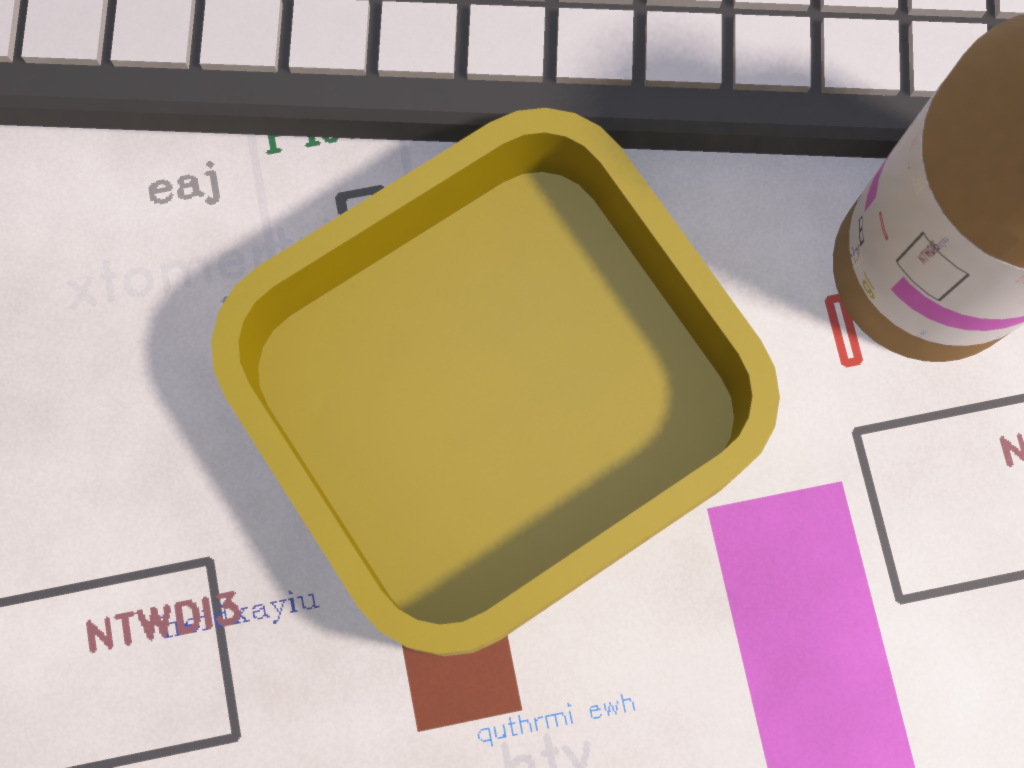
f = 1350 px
Estimate the distance between the camera and the tray at pixel [494, 379]. Use cm. No need to be exact. Spell it out.
Twenty-nine centimetres
Please tell me the depth of point [283, 348] as seen from the camera. Use cm. No need to be exact. Spell it out.
Twenty-nine centimetres
is point [842, 449] further away than 40 centimetres from cam
(Y/N)
N
Estimate how far from the lens point [432, 362] is. Use cm. No need to be exact. Spell it out.
Twenty-nine centimetres
If I drew a straight line from the tray at pixel [494, 379] to point [842, 449], how long would it be? Use cm. No need to be exact. Spell it out.
Eight centimetres
Find the depth of point [957, 332]. Use cm. No need to be exact. Spell it out.
Twenty-seven centimetres
what is distance of point [683, 505] to the camera
Use cm. No need to be exact. Spell it out.
Twenty-six centimetres
Camera-to-point [271, 267] range? Use cm. No need to be exact. Spell it out.
Twenty-seven centimetres
